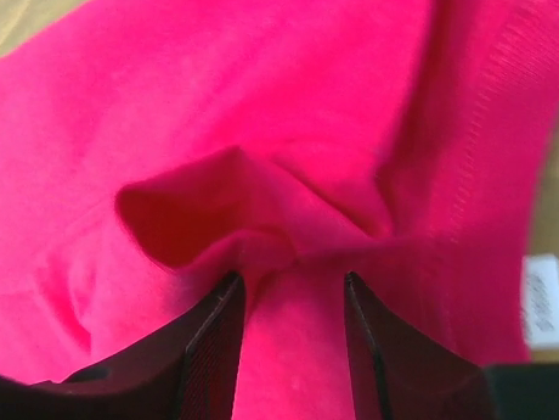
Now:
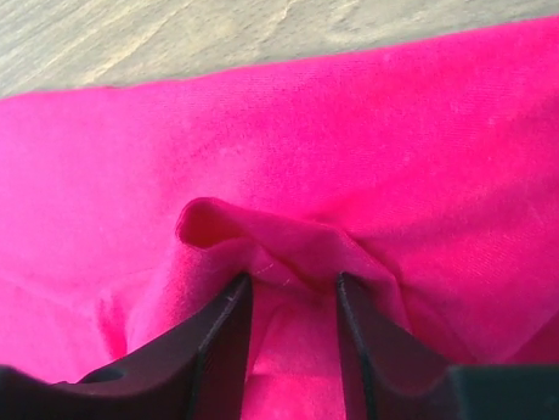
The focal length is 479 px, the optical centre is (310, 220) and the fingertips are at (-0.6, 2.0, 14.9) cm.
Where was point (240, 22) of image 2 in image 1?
out of view
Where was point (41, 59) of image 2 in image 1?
out of view
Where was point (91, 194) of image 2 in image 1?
[8, 168]
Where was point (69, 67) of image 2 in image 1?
out of view
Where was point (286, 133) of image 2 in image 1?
[164, 36]
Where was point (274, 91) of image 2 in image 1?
out of view
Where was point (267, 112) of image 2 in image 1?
[143, 19]
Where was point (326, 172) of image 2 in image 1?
[208, 64]
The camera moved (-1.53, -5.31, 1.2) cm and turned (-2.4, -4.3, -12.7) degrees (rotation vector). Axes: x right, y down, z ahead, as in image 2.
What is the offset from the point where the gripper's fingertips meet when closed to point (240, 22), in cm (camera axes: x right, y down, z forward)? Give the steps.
Match in image 1: out of view, so can't triangulate
Depth ≈ 17.3 cm
Right of the camera = (x - centre x) * depth / focal length = (240 - 310) * 17.3 / 479 = -2.5 cm
Down from the camera = (y - centre y) * depth / focal length = (22 - 220) * 17.3 / 479 = -7.2 cm
From the fingertips = (right, down, depth) - fingertips = (-2.5, -7.2, 17.3) - (-0.6, 2.0, 14.9) = (-1.9, -9.2, 2.4) cm
Would closing now pinch that exact spot? no
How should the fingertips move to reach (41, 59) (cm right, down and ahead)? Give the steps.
Match in image 1: out of view, so can't triangulate
Depth ≈ 26.0 cm
Right of the camera ≈ -14.8 cm
Down from the camera ≈ -8.9 cm
From the fingertips = (right, down, depth) - fingertips = (-14.8, -8.9, 26.0) - (-0.6, 2.0, 14.9) = (-14.2, -10.9, 11.1) cm
Would closing now pinch that exact spot? no
